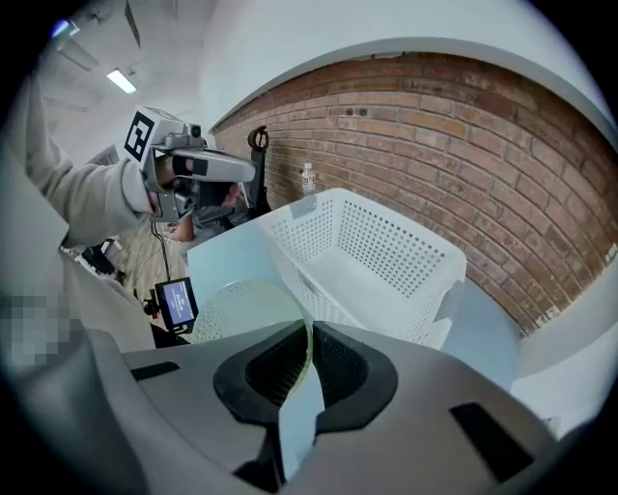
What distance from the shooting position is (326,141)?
0.66 m

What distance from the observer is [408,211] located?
1.704 ft

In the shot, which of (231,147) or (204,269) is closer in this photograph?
(204,269)

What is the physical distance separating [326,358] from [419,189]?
608 millimetres

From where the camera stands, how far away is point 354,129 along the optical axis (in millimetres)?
516

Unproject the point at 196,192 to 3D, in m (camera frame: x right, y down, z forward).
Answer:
(-0.174, -0.085, 0.176)

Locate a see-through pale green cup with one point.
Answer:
(241, 309)

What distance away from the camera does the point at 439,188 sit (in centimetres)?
38.4

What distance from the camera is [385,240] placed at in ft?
1.11

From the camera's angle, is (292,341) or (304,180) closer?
(292,341)

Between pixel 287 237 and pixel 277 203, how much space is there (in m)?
1.27

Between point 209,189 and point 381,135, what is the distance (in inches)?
24.23

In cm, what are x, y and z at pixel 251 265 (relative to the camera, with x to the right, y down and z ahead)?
(-21.2, 5.6, 48.2)

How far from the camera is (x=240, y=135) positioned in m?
1.46

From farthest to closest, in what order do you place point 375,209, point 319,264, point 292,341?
point 319,264, point 375,209, point 292,341

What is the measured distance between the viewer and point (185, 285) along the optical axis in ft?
1.24

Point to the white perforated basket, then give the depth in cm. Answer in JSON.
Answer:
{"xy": [385, 243], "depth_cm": 34.3}

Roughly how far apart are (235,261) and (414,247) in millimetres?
554

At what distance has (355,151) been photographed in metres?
0.57
